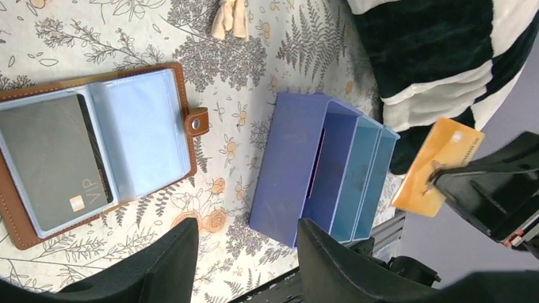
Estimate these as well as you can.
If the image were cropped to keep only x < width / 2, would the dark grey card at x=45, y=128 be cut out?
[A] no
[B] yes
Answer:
A
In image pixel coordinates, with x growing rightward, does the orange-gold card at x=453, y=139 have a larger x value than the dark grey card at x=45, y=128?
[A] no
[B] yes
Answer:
B
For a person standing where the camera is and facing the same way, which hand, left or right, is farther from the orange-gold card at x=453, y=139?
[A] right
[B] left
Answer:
B
